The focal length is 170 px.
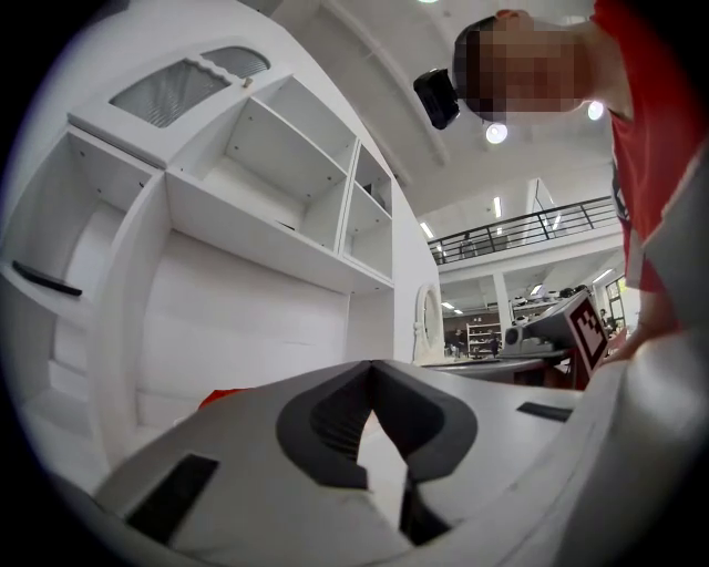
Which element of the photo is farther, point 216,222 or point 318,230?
point 318,230

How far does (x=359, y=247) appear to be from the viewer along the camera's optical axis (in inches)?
29.19

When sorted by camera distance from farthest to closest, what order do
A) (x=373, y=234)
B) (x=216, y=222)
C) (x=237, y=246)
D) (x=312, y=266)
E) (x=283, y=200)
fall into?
1. (x=373, y=234)
2. (x=283, y=200)
3. (x=312, y=266)
4. (x=237, y=246)
5. (x=216, y=222)

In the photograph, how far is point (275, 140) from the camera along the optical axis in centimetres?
34.6

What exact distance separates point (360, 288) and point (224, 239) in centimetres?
44.3

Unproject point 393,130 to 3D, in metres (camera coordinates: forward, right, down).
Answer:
(2.047, 0.532, -2.426)

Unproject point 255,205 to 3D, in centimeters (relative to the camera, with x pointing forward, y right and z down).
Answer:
(46.2, -33.9, -25.7)

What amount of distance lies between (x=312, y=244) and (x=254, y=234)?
12.2cm

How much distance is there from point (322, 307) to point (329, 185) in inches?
17.02

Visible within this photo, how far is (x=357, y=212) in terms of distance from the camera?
2.050 feet

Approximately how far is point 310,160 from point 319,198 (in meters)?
0.150

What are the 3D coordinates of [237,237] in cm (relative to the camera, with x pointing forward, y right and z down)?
(29.9, -25.7, -9.8)

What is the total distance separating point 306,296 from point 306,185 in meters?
0.381

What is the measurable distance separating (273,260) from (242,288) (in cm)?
12.5

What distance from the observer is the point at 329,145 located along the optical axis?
23.48 inches

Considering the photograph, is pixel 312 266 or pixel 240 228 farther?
pixel 312 266

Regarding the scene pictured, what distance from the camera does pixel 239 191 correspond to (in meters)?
0.421

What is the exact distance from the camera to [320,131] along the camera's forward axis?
0.534m

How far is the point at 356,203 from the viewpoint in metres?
0.582

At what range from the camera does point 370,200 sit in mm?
575

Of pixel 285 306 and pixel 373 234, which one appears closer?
pixel 285 306

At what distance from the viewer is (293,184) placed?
1.621 feet

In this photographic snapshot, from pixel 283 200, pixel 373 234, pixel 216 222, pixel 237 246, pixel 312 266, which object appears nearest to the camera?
pixel 216 222
